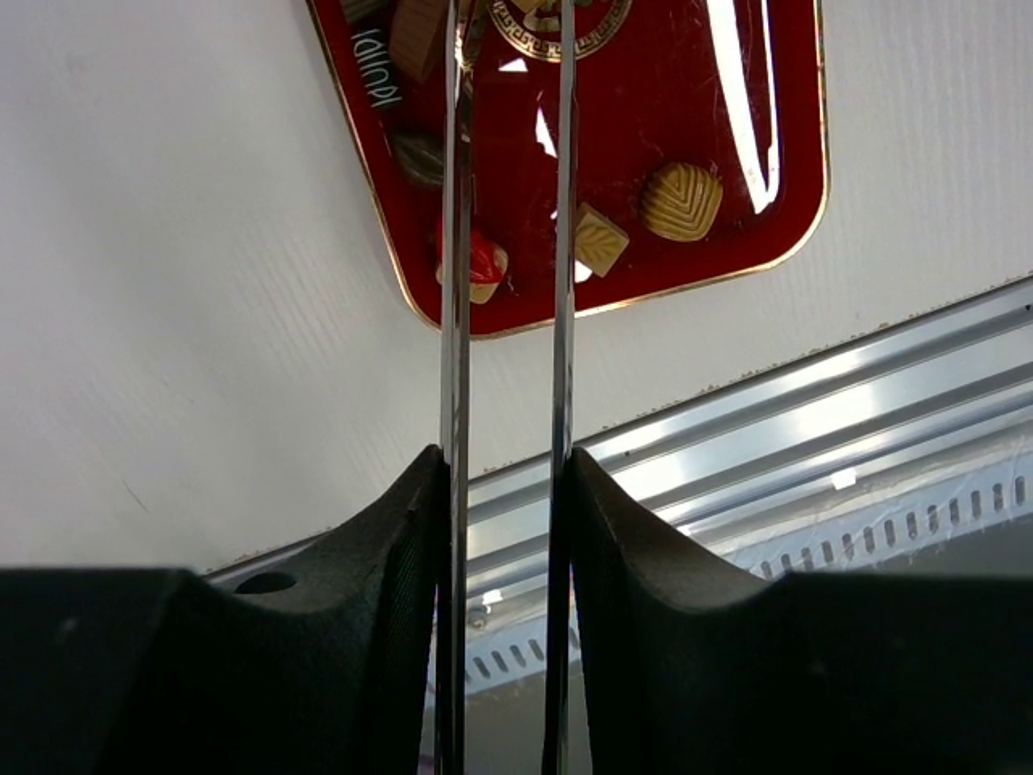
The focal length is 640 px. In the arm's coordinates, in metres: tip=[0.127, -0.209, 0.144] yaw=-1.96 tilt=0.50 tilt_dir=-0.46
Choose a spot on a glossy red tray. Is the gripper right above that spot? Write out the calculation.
Glossy red tray: at (657, 104)
Where the gripper would land: (494, 328)
Error right in the image ≈ 0.062 m
Error up in the image ≈ 0.086 m
Image right, in the arm's axes = (cos(yaw), sin(yaw)) = (cos(-1.96), sin(-1.96)) = (-0.379, -0.925)
Image up, in the arm's axes = (-sin(yaw), cos(yaw)) = (0.925, -0.379)
Move = error right × image right + error up × image up = 0.062 × (-0.379, -0.925) + 0.086 × (0.925, -0.379) = (0.056, -0.090) m
New position = tip + move = (0.127, -0.209) + (0.056, -0.090) = (0.183, -0.299) m
Distance to move = √(0.056² + (-0.090)²) = 0.106 m
Lined up (within 0.02 m)? 0.106 ≥ 0.02, so no
